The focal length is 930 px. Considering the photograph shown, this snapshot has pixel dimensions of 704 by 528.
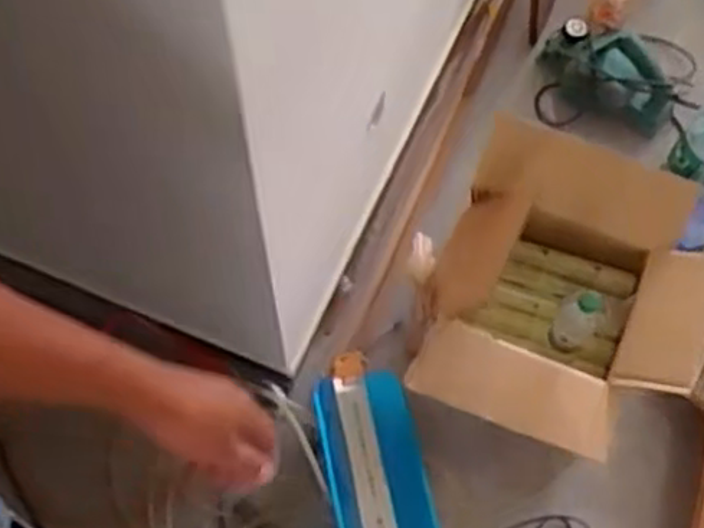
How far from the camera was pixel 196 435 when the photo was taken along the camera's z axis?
0.679 meters

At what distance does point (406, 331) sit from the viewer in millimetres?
1624

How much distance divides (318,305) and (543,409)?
0.443 meters

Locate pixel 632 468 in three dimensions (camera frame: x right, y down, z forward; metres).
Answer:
(0.474, 0.345, 1.558)

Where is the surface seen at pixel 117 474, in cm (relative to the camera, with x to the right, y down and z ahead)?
(-37.4, 33.5, 148.4)

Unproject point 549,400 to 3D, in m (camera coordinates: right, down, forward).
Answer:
(0.294, 0.204, 1.377)

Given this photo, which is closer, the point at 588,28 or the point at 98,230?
the point at 98,230

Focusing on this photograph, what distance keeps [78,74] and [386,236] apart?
74.8 centimetres

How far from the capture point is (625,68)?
1.773 meters

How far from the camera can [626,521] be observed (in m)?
1.510

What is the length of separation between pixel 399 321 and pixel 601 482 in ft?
1.434

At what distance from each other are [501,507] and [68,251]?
0.812 meters

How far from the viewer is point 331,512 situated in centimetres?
149.9

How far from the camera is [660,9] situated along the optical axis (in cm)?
195.2

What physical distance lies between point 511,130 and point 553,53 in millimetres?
355

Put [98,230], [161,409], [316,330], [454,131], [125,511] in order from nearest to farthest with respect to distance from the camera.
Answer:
[161,409] < [98,230] < [125,511] < [316,330] < [454,131]

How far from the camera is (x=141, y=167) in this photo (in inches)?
45.75

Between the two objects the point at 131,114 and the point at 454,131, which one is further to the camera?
the point at 454,131

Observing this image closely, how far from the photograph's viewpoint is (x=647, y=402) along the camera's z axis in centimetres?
161.9

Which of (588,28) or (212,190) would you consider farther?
(588,28)

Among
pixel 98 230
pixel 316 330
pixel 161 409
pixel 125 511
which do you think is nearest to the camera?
pixel 161 409

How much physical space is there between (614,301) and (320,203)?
1.824 ft

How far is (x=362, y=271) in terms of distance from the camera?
1.667 meters
